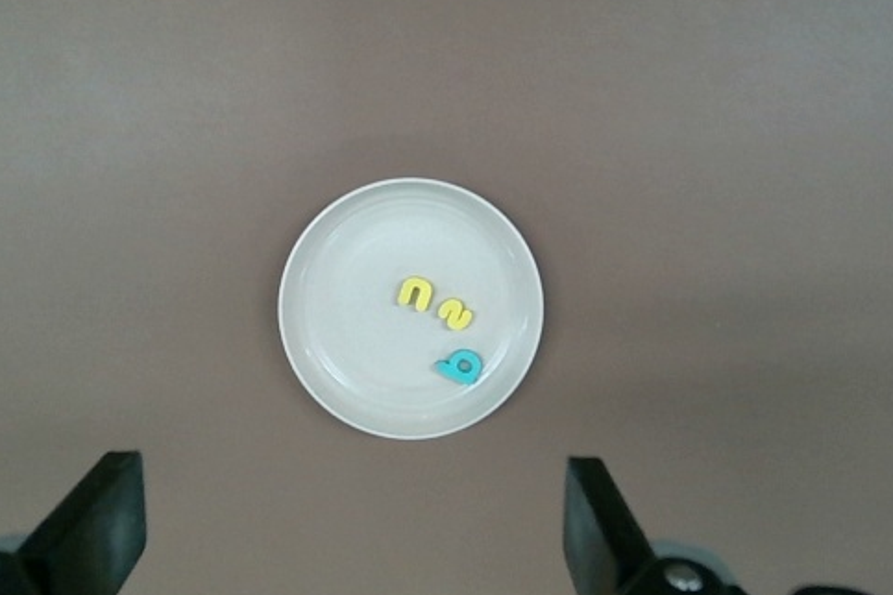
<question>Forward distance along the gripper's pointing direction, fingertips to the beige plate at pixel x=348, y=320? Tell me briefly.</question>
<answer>Estimated 387 mm.</answer>
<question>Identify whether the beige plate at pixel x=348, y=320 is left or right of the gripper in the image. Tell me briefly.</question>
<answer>Should be left.</answer>
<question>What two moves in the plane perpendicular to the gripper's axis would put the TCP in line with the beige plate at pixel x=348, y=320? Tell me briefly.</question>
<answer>You'd move 32 mm to the left and 70 mm down.</answer>
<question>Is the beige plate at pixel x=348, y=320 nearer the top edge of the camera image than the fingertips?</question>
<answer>Yes.</answer>
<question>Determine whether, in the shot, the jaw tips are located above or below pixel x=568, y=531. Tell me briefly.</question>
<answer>The jaw tips appear above pixel x=568, y=531 in the shot.</answer>
